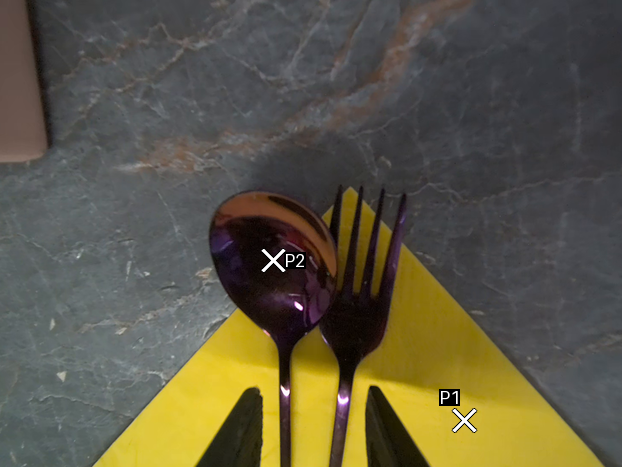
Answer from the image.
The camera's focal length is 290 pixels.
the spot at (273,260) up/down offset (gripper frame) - up 5 centimeters
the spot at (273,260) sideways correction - left 1 centimeter
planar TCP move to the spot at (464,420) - right 6 centimeters / down 1 centimeter
